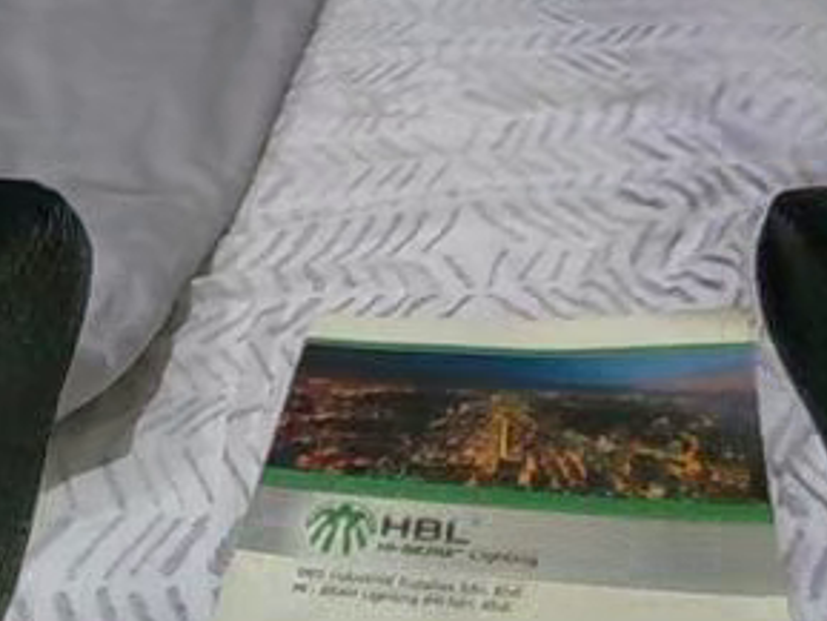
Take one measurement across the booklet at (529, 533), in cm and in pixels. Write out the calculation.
Physical span ≈ 20.4 cm
Opposite edges: (236, 538), (773, 529)
Span in pixels = √((773 − 236)² + (538 − 529)²) = 537 px
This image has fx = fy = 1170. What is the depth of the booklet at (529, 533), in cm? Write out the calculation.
Distance = focal length × physical span / span in pixels = 1170 × 20.4 / 537 = 44.4 cm
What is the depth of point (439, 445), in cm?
48.6
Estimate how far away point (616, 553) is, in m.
0.431
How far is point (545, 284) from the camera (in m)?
0.574
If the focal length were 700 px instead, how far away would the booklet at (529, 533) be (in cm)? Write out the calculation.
Distance = focal length × physical span / span in pixels = 700 × 20.4 / 537 = 26.6 cm
